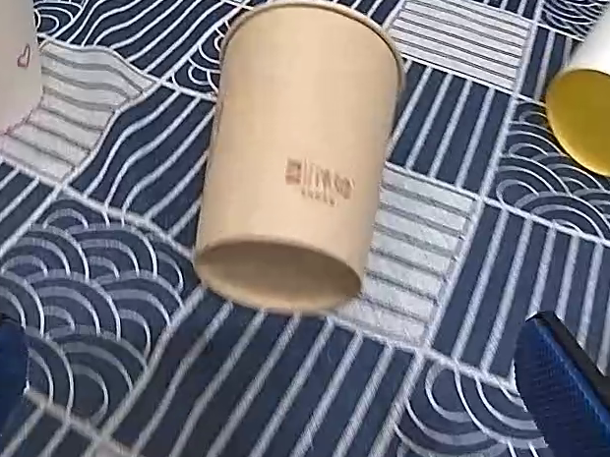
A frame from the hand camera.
> Do you know how wide the tan cup located at x=310, y=74 is?
a) 236mm b) 51mm c) 110mm
b) 51mm
> Quick one: depth of the tan cup located at x=310, y=74?
a) 122mm b) 81mm c) 184mm
c) 184mm
> how long the tan cup located at x=310, y=74 is?
a) 64mm b) 40mm c) 102mm d) 25mm
c) 102mm
